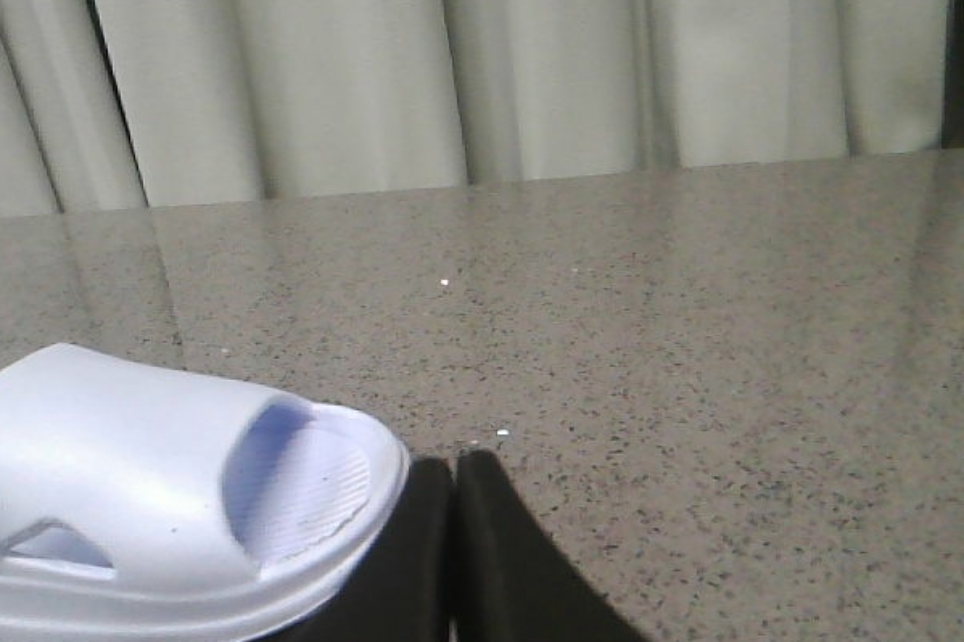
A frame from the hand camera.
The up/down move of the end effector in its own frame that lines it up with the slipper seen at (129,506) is 2.1 in down.
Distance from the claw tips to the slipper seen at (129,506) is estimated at 5.1 in.
